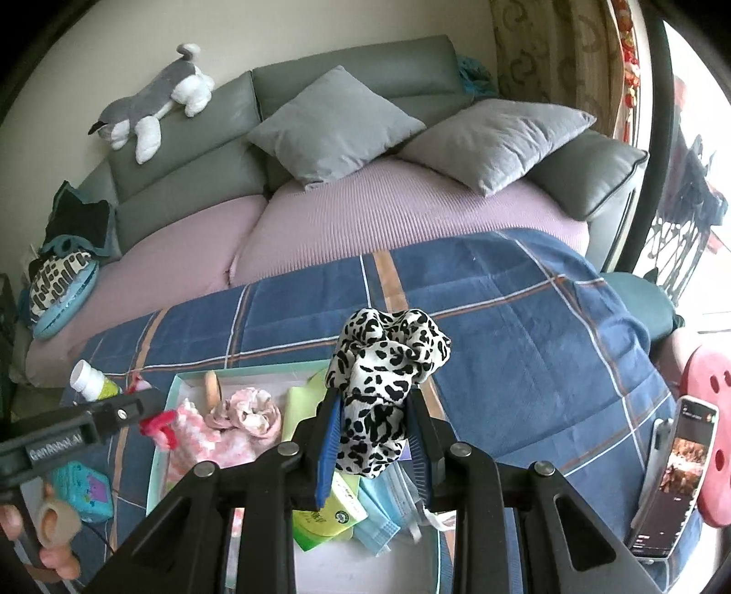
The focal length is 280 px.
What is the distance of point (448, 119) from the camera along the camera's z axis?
1.967 feet

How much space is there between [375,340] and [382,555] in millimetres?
186

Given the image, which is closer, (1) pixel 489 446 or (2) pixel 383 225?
(1) pixel 489 446

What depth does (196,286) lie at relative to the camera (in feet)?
1.674

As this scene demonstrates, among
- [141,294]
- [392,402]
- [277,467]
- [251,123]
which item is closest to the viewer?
[277,467]

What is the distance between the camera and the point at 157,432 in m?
0.139

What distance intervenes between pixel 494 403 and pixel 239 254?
1.878 feet

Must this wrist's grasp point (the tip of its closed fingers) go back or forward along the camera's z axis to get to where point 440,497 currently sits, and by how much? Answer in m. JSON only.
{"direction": "back", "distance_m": 0.064}

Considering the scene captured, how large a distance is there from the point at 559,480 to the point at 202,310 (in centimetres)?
49.6

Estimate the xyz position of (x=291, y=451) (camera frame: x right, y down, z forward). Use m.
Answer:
(-0.024, 0.040, 0.078)

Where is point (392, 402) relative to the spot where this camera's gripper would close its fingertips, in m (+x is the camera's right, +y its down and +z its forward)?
(0.008, -0.003, -0.017)

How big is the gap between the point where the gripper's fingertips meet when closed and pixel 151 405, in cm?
14.7

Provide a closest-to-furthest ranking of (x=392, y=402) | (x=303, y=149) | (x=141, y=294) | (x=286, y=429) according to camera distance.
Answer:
1. (x=392, y=402)
2. (x=286, y=429)
3. (x=141, y=294)
4. (x=303, y=149)

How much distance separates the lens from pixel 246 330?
36.3 centimetres

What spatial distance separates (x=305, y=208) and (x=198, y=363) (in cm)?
41.3

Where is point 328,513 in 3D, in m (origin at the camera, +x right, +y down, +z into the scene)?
(-0.031, 0.141, 0.170)

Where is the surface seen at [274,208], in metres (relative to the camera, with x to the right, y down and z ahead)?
(-0.242, -0.287, 0.642)

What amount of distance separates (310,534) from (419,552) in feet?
0.288

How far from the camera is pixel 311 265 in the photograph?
461 mm

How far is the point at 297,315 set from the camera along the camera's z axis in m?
0.366

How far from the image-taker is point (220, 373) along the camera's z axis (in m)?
0.291

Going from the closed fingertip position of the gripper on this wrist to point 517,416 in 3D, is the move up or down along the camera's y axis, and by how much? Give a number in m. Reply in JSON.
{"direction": "down", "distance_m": 0.051}

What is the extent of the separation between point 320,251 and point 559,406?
426 mm

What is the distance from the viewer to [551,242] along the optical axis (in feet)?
1.236

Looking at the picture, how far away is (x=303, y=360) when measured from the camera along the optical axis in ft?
1.038

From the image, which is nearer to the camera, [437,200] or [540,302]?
[540,302]

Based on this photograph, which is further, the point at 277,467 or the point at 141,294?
the point at 141,294
